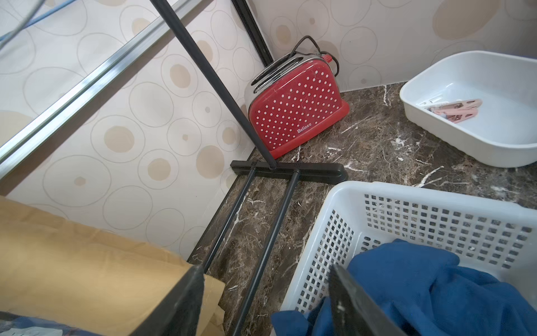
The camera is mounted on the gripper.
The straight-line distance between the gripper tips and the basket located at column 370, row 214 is 11.4 inches.
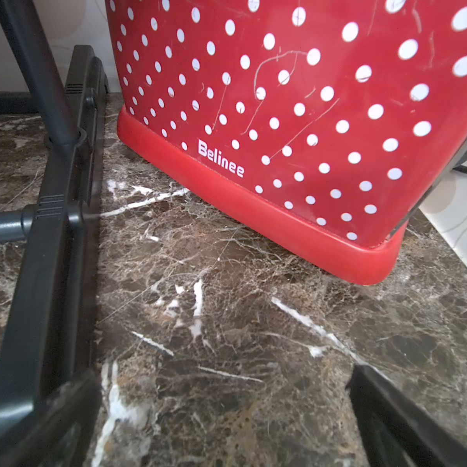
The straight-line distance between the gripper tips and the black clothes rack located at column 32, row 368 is 3.5 inches.
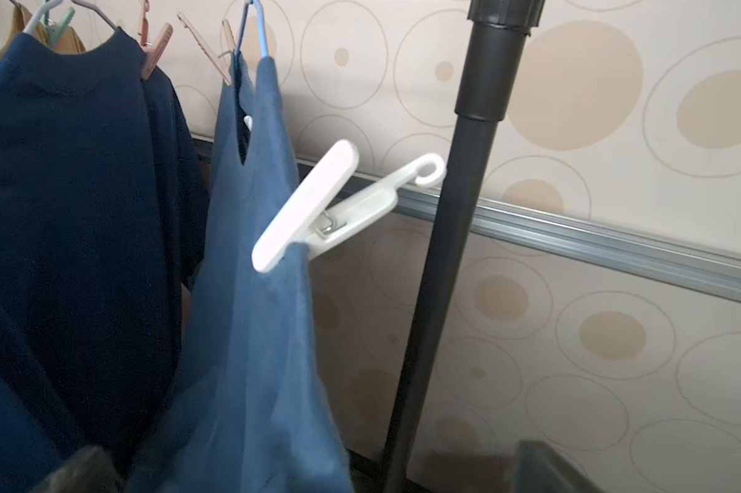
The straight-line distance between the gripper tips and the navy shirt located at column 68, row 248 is 11.1 inches.
